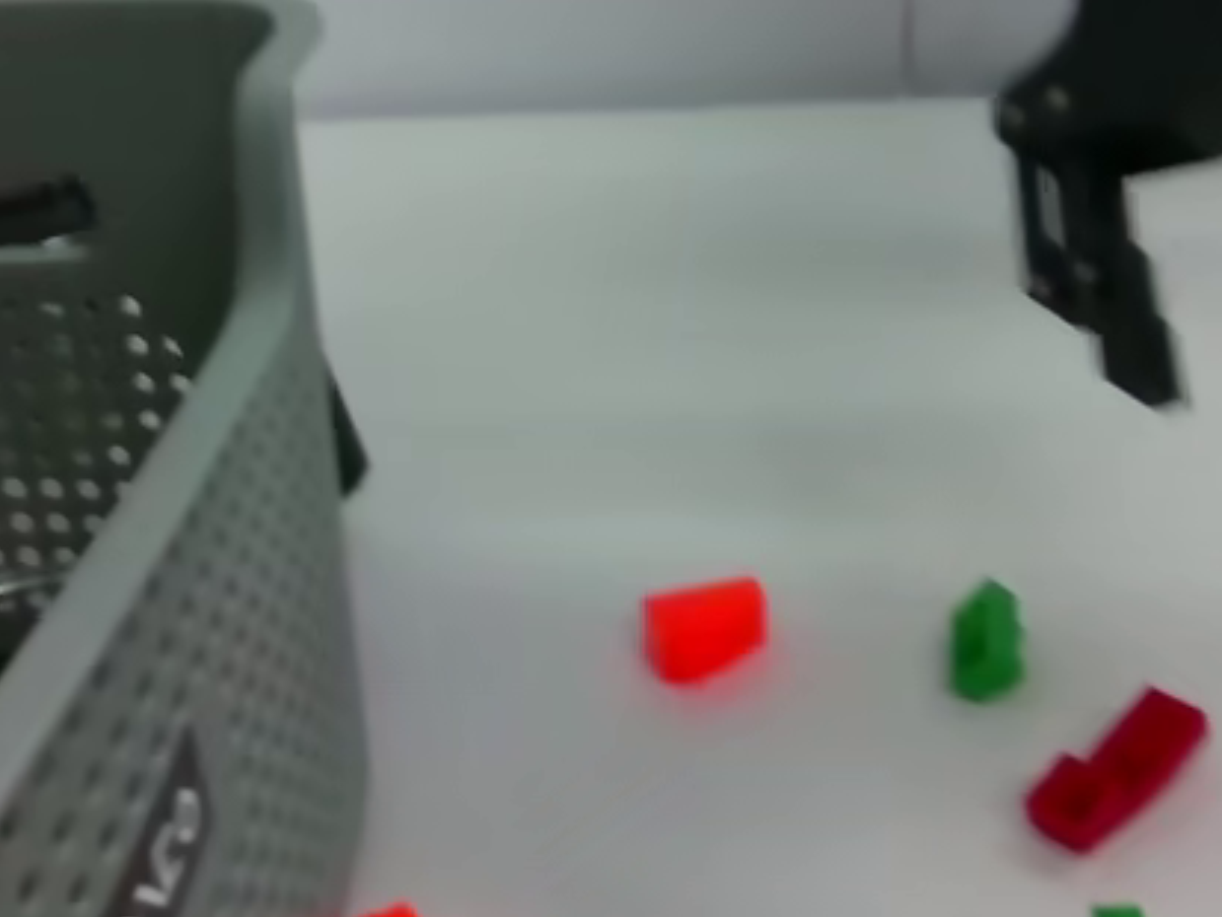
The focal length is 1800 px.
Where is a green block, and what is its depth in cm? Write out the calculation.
Location: (986, 628)
Opposite edges: (988, 584), (988, 702)
Apparent size = 702 - 584 = 118 px
Actual size ≈ 3.0 cm
Distance from the camera = focal length × actual size / apparent size = 1800 × 3.0 / 118 = 45.8 cm
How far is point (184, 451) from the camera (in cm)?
27.8
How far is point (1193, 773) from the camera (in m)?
0.41
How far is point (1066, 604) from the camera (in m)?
0.47
